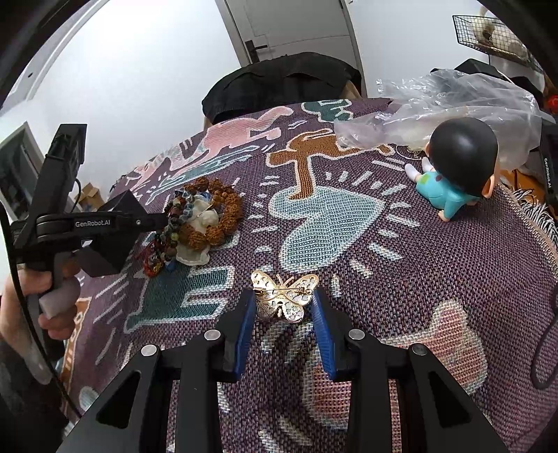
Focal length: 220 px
Does the surface at column 355, row 331 appear closer to the camera than the gold butterfly brooch at column 284, row 300 in this picture? Answer in JSON.
Answer: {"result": true}
Does the surface at column 217, row 258 appear closer to the camera than the surface at column 395, row 222 in this picture? Answer in JSON.
Answer: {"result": false}
Does the surface at column 241, row 164 appear closer to the camera than the surface at column 170, row 298 in this picture? Answer in JSON.
Answer: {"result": false}
Does the surface at column 355, row 286 appear closer to the camera than the surface at column 186, row 354 in this picture? Answer in JSON.
Answer: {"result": false}
What's the distance between the gold butterfly brooch at column 284, row 300 and the surface at column 241, row 164, in mm? Answer in JSON.
Answer: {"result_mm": 254}
